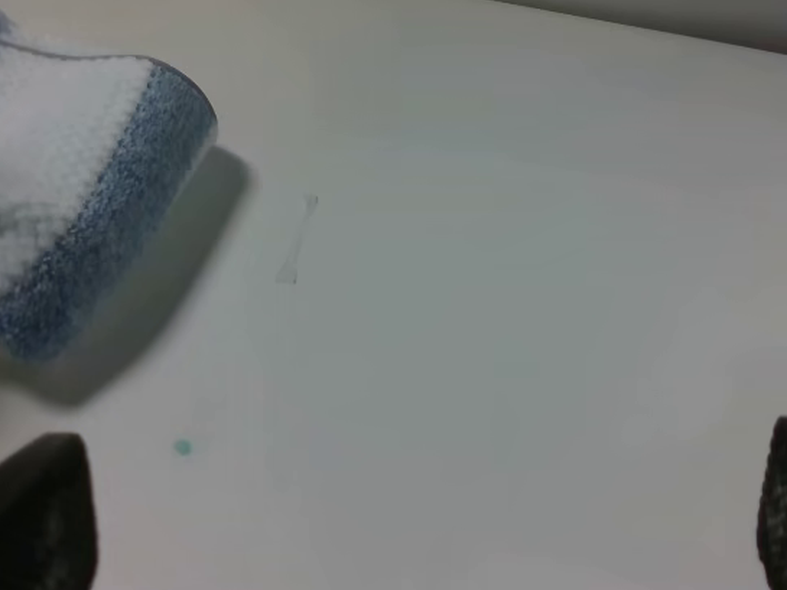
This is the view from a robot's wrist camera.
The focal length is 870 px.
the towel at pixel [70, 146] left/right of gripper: left
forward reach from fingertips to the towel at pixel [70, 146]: 0.31 m
